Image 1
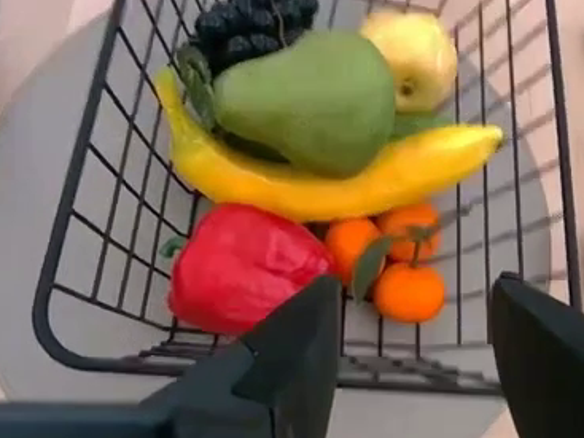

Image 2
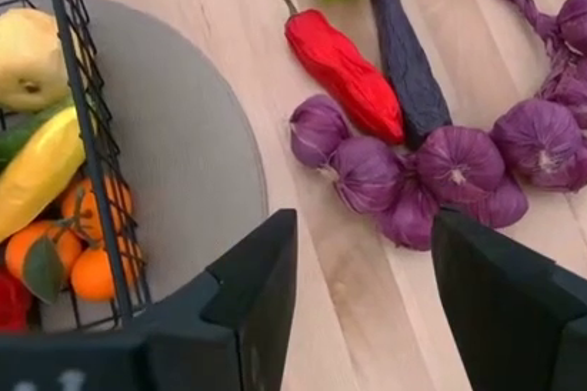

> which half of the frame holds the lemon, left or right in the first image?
right
